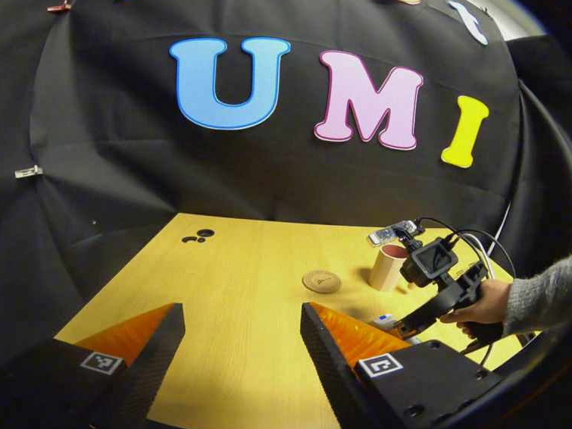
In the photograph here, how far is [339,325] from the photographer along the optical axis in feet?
0.41

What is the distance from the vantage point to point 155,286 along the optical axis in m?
0.43

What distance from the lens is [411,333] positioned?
0.889 ft

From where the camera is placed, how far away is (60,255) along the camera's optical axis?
0.54 meters

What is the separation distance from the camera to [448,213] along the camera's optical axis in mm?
847

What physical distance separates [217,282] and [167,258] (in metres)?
0.16

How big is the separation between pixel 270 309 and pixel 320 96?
621 millimetres

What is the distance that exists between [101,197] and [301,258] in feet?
2.13

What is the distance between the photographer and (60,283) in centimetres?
51.5

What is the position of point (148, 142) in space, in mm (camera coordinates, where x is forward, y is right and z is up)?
(614, -407, 244)

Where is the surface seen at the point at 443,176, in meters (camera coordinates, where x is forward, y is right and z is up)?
(0.763, 0.600, 0.147)

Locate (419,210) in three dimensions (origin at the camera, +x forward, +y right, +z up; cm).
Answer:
(82.6, 51.1, 1.0)

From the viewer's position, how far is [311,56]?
21.45 inches

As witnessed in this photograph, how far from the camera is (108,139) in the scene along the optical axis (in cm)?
56.1

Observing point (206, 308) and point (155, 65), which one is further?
point (155, 65)

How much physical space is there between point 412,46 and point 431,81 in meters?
0.15

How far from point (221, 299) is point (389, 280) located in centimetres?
37.3

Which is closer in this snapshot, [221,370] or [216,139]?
[221,370]

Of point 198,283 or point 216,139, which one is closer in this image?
point 198,283

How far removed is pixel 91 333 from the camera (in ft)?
0.86

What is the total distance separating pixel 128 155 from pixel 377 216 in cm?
87.6
